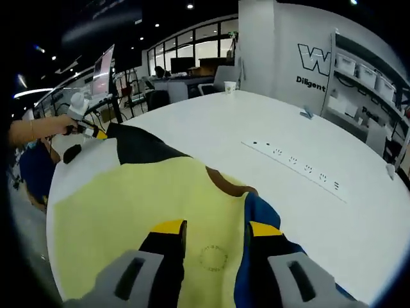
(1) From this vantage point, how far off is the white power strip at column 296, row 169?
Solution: It's 0.253m away.
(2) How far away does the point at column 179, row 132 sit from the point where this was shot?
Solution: Its depth is about 0.377m.
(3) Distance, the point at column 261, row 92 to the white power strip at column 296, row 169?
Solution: 2.280m
